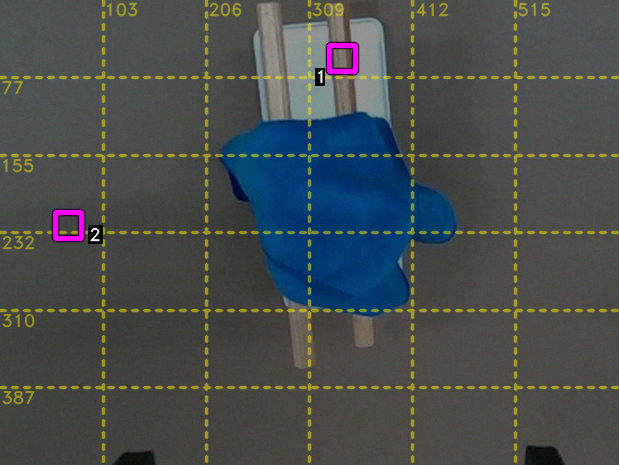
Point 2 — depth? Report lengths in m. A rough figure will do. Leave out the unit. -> 0.57
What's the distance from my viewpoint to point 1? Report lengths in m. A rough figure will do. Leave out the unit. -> 0.41
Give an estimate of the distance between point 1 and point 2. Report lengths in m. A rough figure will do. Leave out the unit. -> 0.30
